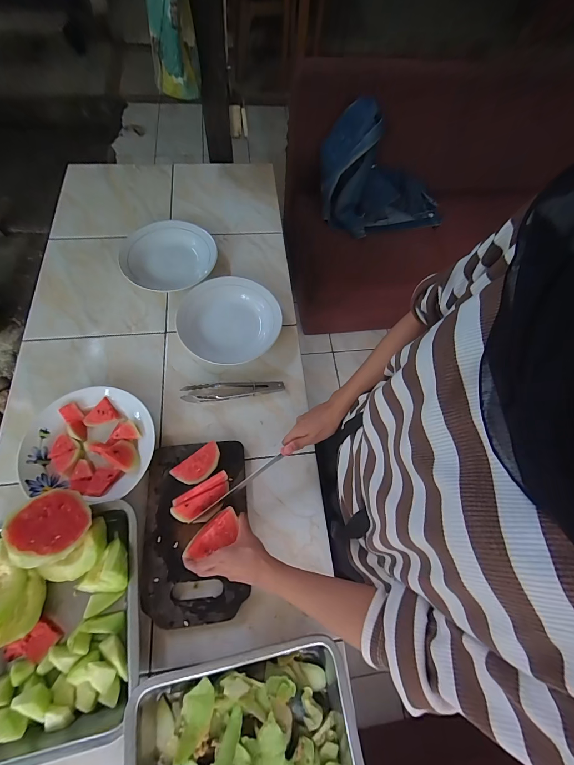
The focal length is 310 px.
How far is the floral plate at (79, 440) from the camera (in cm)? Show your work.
Opposite edges: (20, 444), (155, 443)
Actual span ≈ 24.6 cm
Apparent span = √((155 - 20)² + (444 - 443)²) = 135 px
Distance = focal length · actual span / apparent span = 310 · 24.6 / 135 = 56.5 cm
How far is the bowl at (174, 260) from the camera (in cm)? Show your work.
Opposite edges: (119, 256), (217, 256)
Actual span ≈ 23.7 cm
Apparent span = 217 - 119 = 98 px
Distance = focal length · actual span / apparent span = 310 · 23.7 / 98 = 75.0 cm
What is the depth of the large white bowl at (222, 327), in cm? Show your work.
Opposite edges: (175, 321), (282, 321)
Actual span ≈ 24.2 cm
Apparent span = 282 - 175 = 107 px
Distance = focal length · actual span / apparent span = 310 · 24.2 / 107 = 70.1 cm
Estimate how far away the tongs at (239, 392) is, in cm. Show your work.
Opposite edges: (180, 395), (284, 386)
Actual span ≈ 21.7 cm
Apparent span = √((284 - 180)² + (395 - 386)²) = 104 px
Distance = focal length · actual span / apparent span = 310 · 21.7 / 104 = 64.7 cm
